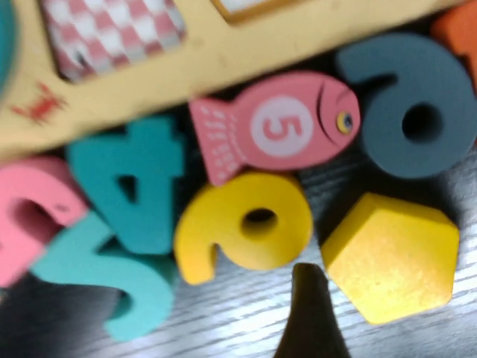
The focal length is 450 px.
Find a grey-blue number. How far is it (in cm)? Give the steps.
Pixel: (410, 104)
Opposite edges: (391, 33), (434, 175)
Apparent size = √((434 − 391)² + (175 − 33)²) = 148 px
Actual size ≈ 3.7 cm
Depth = focal length × actual size ÷ apparent size = 450 × 3.7 ÷ 148 = 11.2 cm
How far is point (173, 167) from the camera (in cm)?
11.6
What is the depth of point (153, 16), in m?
0.115
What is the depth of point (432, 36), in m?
0.113
